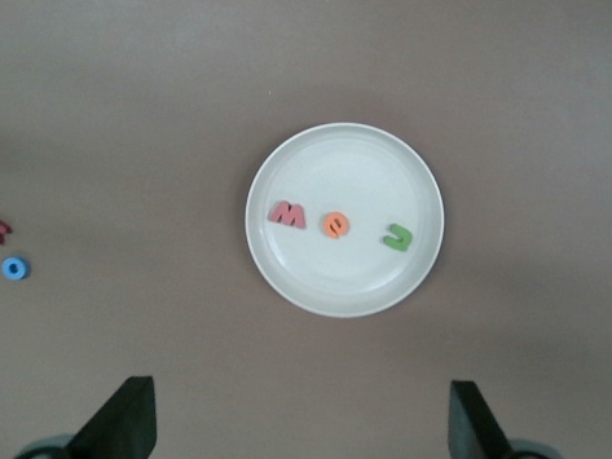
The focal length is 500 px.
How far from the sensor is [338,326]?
552 mm

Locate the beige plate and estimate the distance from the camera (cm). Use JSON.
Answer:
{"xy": [311, 285], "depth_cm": 53.6}

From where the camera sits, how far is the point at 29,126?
537 millimetres

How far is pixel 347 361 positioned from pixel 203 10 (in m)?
0.397

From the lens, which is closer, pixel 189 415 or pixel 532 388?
pixel 532 388

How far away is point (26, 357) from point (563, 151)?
2.074 ft

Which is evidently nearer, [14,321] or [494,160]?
[494,160]

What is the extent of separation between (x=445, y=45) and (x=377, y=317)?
291 mm

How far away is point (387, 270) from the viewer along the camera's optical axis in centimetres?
52.7

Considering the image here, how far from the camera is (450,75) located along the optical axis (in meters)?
0.482

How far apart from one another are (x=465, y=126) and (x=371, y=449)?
0.378 metres

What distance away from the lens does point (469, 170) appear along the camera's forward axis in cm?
50.0

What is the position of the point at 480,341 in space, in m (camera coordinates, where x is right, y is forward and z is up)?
(0.191, 0.539, -0.123)

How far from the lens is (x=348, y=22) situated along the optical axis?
48.1 cm

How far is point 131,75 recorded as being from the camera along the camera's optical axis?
0.515 metres

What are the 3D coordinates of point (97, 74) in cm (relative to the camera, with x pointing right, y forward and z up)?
(-21.2, 51.8, 15.9)

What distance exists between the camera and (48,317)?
1.917ft

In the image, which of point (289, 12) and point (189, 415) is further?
point (189, 415)
